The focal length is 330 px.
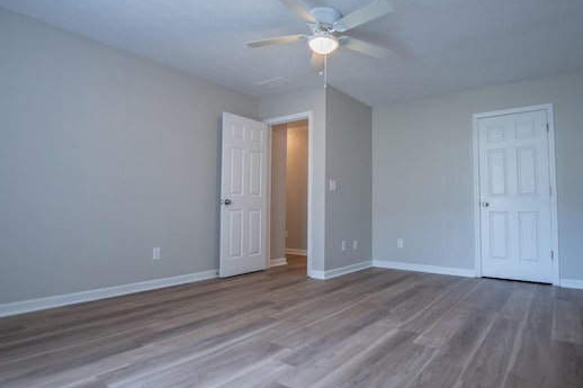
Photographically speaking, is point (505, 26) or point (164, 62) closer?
point (505, 26)

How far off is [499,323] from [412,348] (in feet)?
3.08

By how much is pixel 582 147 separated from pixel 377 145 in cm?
254

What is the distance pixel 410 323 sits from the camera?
2.46m

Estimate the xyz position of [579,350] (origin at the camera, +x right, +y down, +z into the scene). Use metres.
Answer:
(1.77, 0.96, 1.92)

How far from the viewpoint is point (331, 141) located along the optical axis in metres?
4.36

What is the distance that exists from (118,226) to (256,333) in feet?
6.36

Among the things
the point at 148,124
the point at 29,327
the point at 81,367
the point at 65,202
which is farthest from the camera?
the point at 148,124

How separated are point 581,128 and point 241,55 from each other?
3.85 metres

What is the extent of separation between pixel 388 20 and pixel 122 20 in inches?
89.1

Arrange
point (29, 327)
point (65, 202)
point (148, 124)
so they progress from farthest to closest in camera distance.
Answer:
point (148, 124) → point (65, 202) → point (29, 327)

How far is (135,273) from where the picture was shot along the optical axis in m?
3.54

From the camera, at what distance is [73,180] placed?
3126 millimetres

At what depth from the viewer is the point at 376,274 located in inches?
172

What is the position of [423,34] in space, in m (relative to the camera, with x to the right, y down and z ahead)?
(1.21, -1.46, 2.92)

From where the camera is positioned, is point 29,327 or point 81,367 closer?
point 81,367

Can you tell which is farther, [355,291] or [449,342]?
[355,291]

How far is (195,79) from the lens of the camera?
411cm

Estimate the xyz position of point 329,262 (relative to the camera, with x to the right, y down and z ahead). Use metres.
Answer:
(0.49, 0.88, 4.22)

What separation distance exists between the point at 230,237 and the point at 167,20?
248 centimetres

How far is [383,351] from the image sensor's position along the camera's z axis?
6.49 ft

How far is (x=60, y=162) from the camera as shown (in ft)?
10.0

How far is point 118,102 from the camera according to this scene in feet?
11.3
